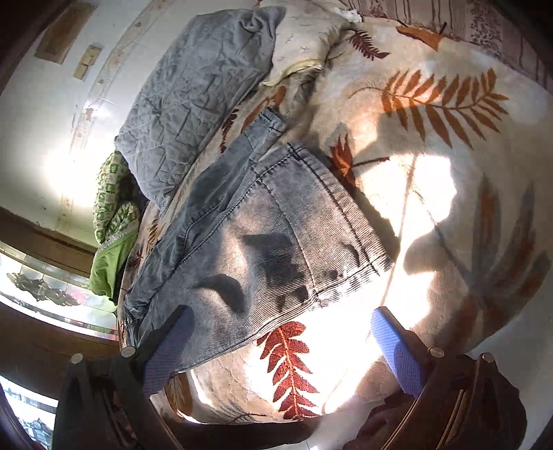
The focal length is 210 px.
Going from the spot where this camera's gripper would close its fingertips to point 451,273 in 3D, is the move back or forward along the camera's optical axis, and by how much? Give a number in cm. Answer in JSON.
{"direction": "back", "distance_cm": 2.0}

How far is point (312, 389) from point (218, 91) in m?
0.561

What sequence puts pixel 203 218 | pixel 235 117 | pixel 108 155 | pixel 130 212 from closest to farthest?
pixel 203 218 → pixel 235 117 → pixel 130 212 → pixel 108 155

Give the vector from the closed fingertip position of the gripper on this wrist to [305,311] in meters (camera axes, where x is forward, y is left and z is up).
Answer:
(0.027, -0.018, -0.014)

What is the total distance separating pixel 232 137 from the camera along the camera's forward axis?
1.342 ft

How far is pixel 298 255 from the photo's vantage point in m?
0.182

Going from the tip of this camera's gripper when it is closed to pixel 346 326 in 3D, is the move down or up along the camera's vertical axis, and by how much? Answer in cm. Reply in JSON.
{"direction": "down", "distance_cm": 2.6}

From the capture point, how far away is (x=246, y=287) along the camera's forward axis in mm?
213

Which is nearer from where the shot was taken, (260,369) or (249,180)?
(260,369)

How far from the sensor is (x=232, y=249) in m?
0.252

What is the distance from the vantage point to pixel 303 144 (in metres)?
0.222

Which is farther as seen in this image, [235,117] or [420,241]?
[235,117]

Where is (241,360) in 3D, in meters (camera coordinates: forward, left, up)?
(0.203, 0.042, -0.126)

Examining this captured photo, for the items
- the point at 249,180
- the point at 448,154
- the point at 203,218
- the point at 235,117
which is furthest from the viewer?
the point at 235,117

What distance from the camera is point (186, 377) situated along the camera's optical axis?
265 millimetres

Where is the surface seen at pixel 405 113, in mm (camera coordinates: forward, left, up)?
(154, -124, 130)

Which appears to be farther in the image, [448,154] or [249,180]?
[249,180]

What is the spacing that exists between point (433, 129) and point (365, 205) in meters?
0.102

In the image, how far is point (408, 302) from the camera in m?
0.124

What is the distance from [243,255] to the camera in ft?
0.739

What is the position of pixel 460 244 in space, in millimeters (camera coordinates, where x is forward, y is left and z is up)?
(108, -125, 0)

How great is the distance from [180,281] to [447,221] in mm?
366

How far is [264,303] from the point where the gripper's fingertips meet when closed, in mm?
43

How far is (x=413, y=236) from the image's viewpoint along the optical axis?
0.133 meters

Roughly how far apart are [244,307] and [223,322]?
0.035 m

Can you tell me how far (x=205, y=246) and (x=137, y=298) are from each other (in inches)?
10.42

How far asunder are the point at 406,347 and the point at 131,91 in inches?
44.56
